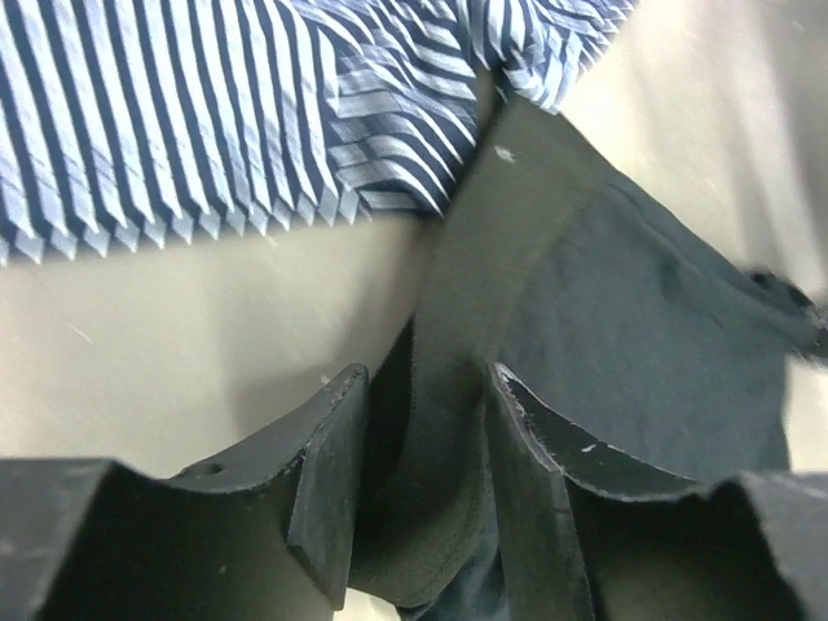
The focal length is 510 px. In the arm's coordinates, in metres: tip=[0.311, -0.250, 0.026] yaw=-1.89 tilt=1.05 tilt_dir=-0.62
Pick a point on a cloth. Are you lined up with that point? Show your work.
Cloth: at (162, 122)
Spot straight below the gripper: (423, 376)
Error right in the picture ≈ -0.072 m
Error up in the picture ≈ 0.065 m
Picture right, in the arm's axes = (cos(yaw), sin(yaw)) = (cos(-1.89), sin(-1.89)) = (-0.314, -0.949)
Picture up, in the arm's axes = (-sin(yaw), cos(yaw)) = (0.949, -0.314)
Move = error right × picture right + error up × picture up = -0.072 × (-0.314, -0.949) + 0.065 × (0.949, -0.314) = (0.084, 0.048) m
Target = tip + move = (0.311, -0.250) + (0.084, 0.048) = (0.395, -0.202) m
Distance to move = √(0.084² + 0.048²) = 0.097 m
Lined up (within 0.02 m)? 0.097 ≥ 0.02, so no
